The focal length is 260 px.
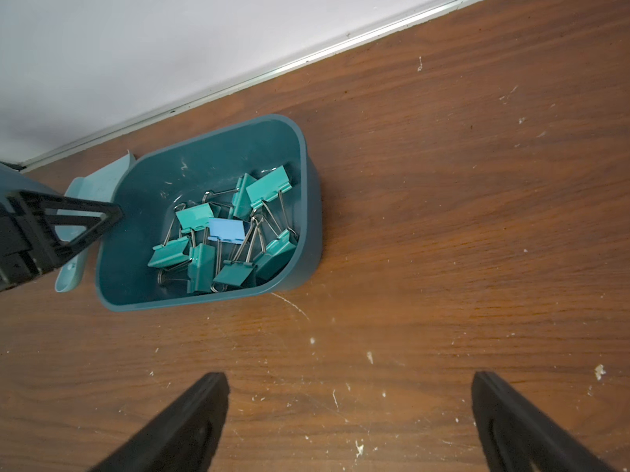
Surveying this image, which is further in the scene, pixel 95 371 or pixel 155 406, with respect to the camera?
pixel 95 371

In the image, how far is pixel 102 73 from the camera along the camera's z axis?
38.4 cm

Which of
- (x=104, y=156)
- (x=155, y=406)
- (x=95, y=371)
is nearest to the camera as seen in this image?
(x=155, y=406)

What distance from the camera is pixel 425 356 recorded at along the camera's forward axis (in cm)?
21.7

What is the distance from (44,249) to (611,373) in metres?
0.46

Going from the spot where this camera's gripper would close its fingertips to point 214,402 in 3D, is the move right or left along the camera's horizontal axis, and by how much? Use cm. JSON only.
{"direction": "left", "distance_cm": 4.4}

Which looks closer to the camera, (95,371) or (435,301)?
(435,301)

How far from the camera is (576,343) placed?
183mm

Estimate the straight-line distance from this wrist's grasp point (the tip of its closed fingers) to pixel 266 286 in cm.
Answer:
13.9

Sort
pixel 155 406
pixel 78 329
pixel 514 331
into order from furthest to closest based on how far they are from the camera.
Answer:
pixel 78 329 > pixel 155 406 > pixel 514 331

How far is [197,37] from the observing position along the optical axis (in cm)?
34.7

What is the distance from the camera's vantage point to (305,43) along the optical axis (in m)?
0.35

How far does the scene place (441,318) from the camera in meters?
0.22

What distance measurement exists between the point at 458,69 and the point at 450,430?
1.086ft

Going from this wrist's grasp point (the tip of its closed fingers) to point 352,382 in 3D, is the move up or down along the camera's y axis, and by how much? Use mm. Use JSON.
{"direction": "down", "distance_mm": 69}

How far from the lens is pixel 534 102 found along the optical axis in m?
0.24

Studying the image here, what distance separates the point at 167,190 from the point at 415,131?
12.39 inches

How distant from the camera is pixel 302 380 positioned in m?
0.25

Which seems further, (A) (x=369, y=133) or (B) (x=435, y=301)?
(A) (x=369, y=133)

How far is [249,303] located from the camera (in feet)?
0.96

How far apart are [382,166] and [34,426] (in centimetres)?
53.6

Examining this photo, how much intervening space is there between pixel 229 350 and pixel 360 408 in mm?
145

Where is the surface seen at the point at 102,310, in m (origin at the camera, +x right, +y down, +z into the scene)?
(-0.289, 0.094, 0.381)

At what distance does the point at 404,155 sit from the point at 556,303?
180mm

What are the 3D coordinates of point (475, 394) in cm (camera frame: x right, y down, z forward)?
(5.7, 5.3, 9.1)

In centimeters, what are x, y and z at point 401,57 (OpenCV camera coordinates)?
(10.8, -20.6, 32.2)

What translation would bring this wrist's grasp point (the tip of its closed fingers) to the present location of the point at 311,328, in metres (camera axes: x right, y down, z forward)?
(-0.013, 0.033, 0.165)
